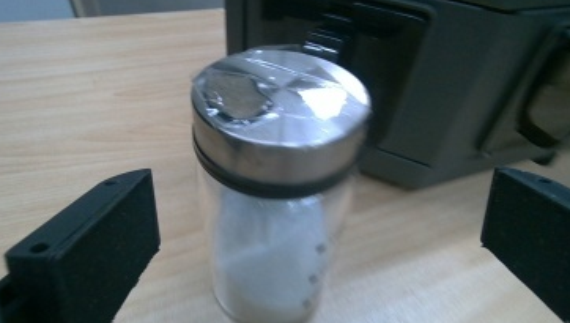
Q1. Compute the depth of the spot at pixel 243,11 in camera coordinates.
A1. around 166 mm

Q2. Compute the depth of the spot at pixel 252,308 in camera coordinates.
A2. around 127 mm

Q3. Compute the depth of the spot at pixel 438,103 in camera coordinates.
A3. around 156 mm

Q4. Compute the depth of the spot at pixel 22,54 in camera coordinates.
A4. around 290 mm

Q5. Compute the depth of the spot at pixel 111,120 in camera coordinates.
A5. around 229 mm

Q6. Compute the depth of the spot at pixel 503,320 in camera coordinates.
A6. around 147 mm

